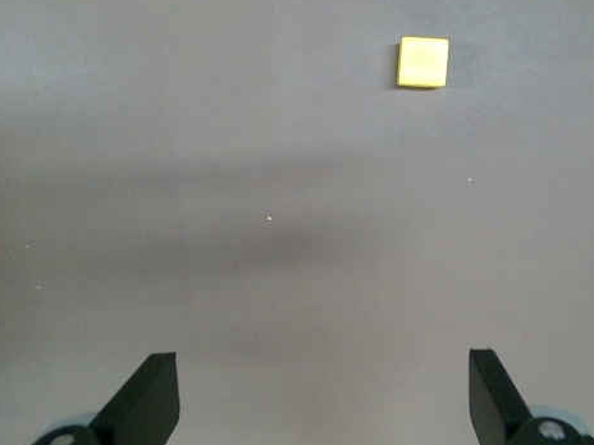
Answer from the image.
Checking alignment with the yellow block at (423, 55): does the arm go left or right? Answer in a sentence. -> In this image, the yellow block at (423, 55) sits on the gripper's right.
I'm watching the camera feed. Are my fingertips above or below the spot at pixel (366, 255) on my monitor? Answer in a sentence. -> The fingertips appear below the spot at pixel (366, 255) in the image.
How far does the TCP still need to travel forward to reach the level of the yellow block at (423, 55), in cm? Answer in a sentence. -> Along the gripper's pointing direction, the yellow block at (423, 55) lies ahead of the fingertips by 38.5 cm.
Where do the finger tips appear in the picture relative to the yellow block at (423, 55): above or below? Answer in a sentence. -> The finger tips appear below the yellow block at (423, 55) in the picture.
